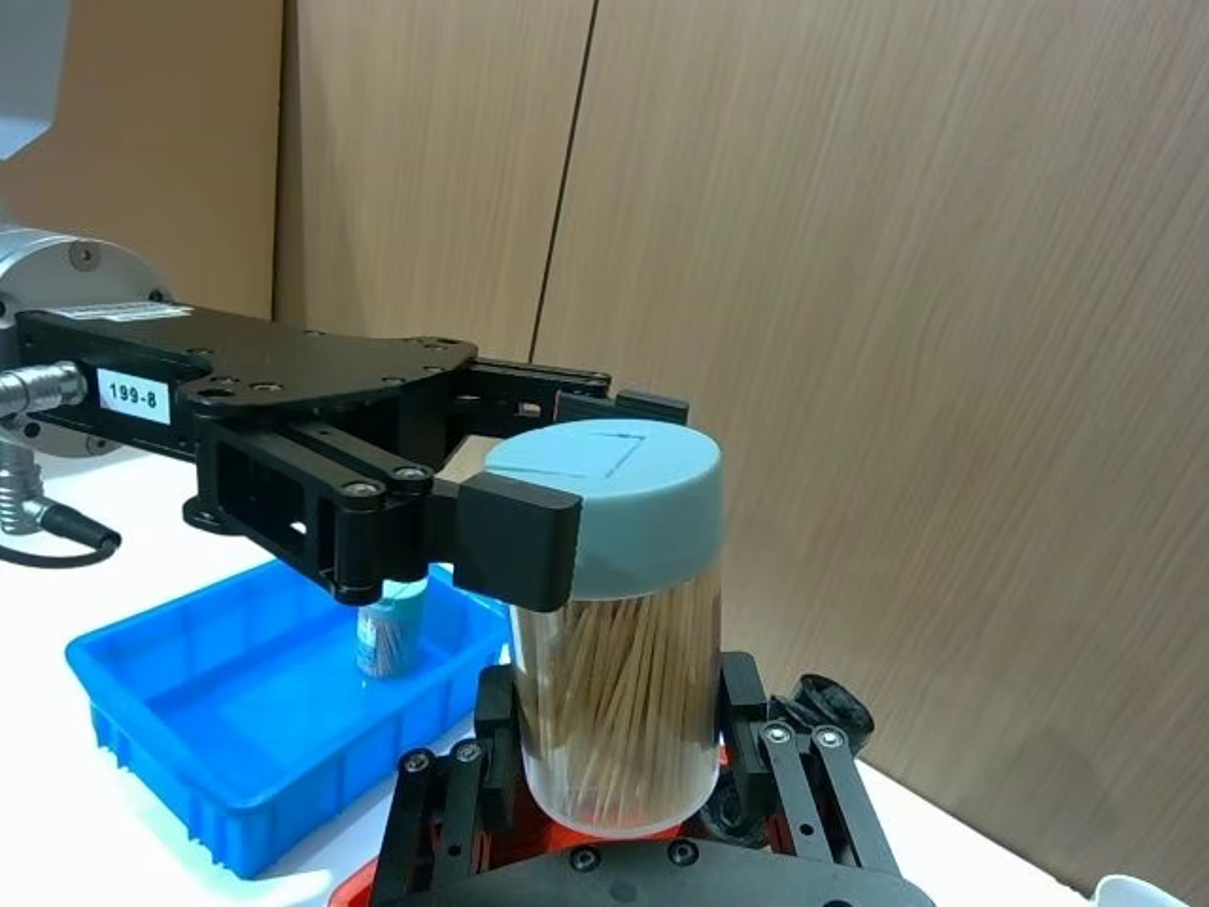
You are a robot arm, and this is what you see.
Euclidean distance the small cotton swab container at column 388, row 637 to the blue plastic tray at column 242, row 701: 0.11 metres
